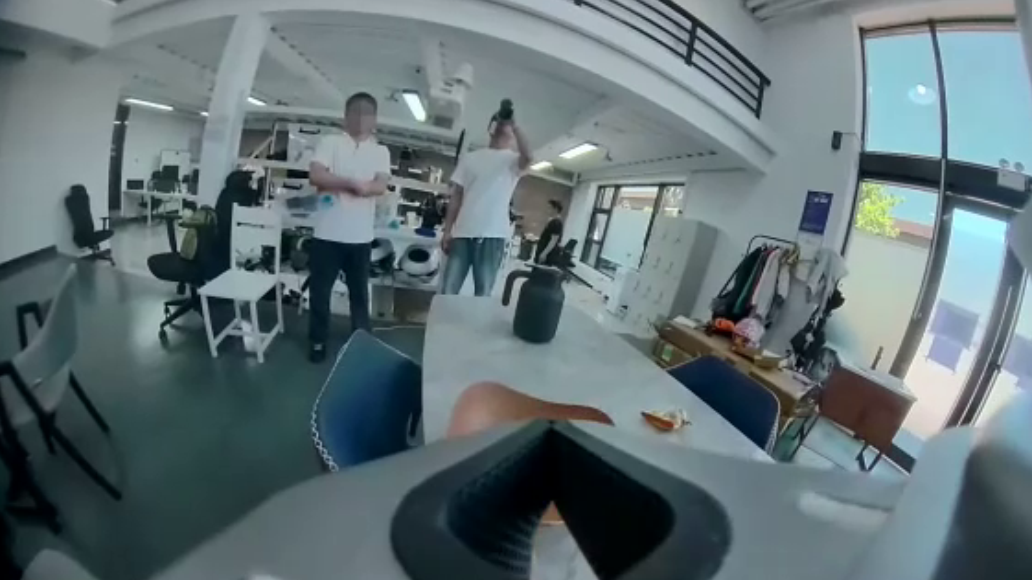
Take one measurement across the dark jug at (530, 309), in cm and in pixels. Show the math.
Real size ≈ 21.0 cm
Opposite edges: (525, 338), (539, 266)
Size in pixels = √((539 − 525)² + (338 − 266)²) = 73 px
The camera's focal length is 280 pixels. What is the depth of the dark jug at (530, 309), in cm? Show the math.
Depth = focal length × real size ÷ size in pixels = 280 × 21.0 ÷ 73 = 80.5 cm
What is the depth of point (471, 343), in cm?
71.2
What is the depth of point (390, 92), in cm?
292.6
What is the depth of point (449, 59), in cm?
246.9
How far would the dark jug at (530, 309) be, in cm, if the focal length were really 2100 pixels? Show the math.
Depth = focal length × real size ÷ size in pixels = 2100 × 21.0 ÷ 73 = 604.1 cm
